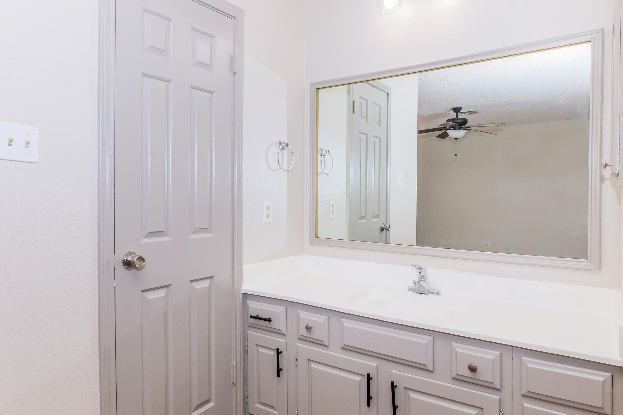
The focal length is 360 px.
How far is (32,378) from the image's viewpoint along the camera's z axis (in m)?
1.18

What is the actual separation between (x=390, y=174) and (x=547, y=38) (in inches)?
37.0

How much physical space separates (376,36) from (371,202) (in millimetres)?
945

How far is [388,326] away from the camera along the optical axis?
1487 mm

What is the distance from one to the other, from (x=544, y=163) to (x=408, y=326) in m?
0.96

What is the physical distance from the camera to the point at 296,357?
172 centimetres

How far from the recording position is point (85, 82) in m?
1.31

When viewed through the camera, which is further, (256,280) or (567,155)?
(256,280)

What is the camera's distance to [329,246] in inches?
89.1

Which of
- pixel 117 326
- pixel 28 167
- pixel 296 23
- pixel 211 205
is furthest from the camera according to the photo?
pixel 296 23

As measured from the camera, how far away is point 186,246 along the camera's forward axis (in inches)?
65.0

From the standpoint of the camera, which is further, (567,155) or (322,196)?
(322,196)

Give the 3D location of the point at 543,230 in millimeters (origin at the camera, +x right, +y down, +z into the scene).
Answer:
(1045, 106, 1641)

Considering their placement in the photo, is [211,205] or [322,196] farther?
[322,196]

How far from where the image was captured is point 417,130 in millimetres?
1961

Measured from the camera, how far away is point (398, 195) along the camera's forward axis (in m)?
2.04

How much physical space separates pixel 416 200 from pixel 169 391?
1504 millimetres

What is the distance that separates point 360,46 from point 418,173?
0.83 m

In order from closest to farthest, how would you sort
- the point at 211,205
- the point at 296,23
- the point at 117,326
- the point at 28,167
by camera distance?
the point at 28,167 → the point at 117,326 → the point at 211,205 → the point at 296,23

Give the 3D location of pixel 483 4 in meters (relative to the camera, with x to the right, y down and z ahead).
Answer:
(0.84, -0.99, 1.77)

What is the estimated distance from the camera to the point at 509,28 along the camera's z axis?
5.63ft

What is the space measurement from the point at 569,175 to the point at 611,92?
367mm

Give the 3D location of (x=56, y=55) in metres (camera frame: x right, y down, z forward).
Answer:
(-0.86, -0.51, 1.24)
